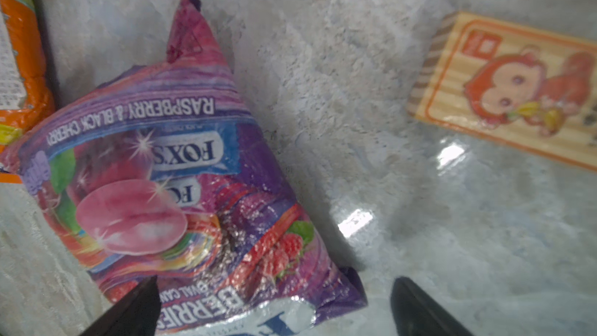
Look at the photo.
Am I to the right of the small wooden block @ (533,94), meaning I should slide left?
No

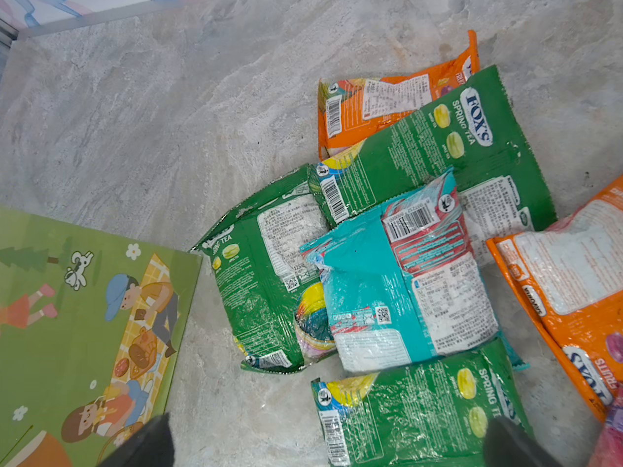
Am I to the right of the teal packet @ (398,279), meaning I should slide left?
No

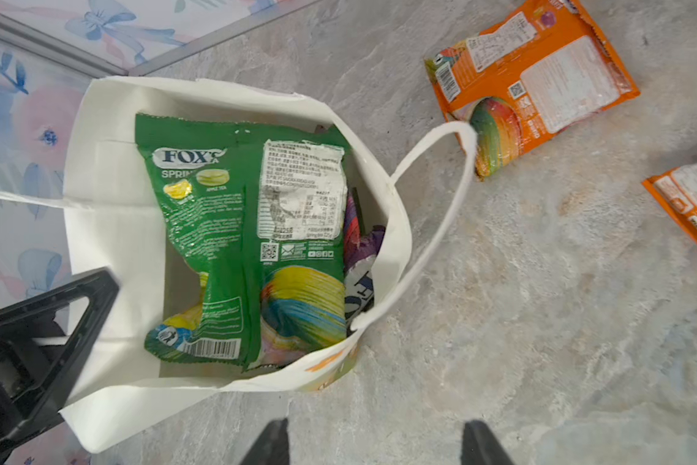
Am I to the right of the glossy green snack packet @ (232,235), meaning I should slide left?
Yes

